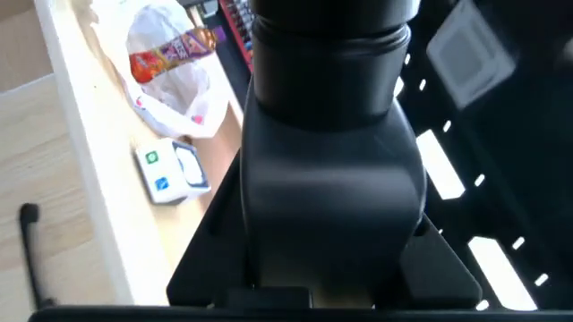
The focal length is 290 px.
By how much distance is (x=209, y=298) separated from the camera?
64mm

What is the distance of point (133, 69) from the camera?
1.952 ft

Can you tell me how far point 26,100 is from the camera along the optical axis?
1.211ft

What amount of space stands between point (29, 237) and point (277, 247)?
38.8 cm

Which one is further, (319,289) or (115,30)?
(115,30)

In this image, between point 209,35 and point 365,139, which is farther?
point 209,35

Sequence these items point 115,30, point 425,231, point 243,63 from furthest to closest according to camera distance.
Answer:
point 243,63 → point 115,30 → point 425,231

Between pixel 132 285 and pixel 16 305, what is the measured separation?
0.407ft

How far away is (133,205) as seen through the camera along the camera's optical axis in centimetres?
38.8

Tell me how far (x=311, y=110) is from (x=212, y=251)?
45 millimetres

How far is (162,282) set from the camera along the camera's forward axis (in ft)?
1.215

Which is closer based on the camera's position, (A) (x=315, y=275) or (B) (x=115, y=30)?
(A) (x=315, y=275)

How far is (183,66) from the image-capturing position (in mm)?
742

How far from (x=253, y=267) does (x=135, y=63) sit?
2.107ft

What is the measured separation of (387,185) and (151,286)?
1.215 ft

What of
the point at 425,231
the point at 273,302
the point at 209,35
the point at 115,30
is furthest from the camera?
the point at 209,35

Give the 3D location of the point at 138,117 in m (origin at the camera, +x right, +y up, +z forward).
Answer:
(-0.270, 0.075, 0.534)

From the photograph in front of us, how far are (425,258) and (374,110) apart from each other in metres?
0.042

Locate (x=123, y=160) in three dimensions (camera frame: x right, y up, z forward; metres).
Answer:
(-0.231, -0.003, 0.414)

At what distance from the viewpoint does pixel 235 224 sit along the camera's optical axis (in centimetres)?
8.4

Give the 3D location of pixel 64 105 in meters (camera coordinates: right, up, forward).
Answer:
(-0.276, 0.067, 0.362)

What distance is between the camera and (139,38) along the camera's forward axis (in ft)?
2.179

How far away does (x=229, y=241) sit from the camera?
0.079 m
